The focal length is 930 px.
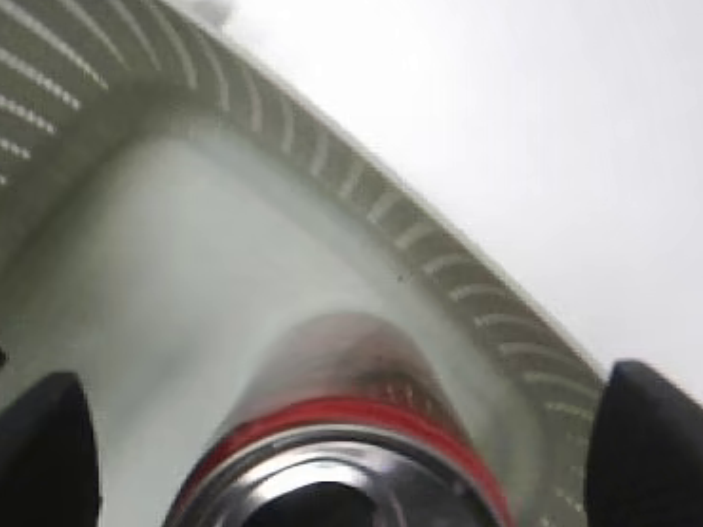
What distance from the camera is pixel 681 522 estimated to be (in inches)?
3.79

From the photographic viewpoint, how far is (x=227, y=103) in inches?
11.53

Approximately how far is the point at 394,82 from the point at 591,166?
0.070 m

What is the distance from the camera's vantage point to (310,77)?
12.04 inches

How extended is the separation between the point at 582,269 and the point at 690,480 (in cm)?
21.8

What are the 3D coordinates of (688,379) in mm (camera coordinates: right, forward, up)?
(111, 307, -38)

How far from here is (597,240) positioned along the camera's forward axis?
306 mm

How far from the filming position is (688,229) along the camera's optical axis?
0.306 m

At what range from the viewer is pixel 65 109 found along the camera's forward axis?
0.285 m

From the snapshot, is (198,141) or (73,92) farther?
(198,141)

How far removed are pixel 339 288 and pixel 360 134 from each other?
0.051 metres

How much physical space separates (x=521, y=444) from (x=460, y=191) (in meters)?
0.086

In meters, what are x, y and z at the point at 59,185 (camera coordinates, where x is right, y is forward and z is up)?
(-0.095, 0.303, 0.025)

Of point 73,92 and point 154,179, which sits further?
point 154,179

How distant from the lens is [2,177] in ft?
0.938

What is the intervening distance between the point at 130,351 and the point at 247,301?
1.66 inches

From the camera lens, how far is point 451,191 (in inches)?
12.09

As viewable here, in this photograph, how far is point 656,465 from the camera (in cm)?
10.1

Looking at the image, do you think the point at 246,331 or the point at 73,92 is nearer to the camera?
the point at 73,92

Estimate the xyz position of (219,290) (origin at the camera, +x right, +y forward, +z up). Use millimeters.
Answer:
(-44, 308, -9)

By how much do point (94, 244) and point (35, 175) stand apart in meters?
0.029
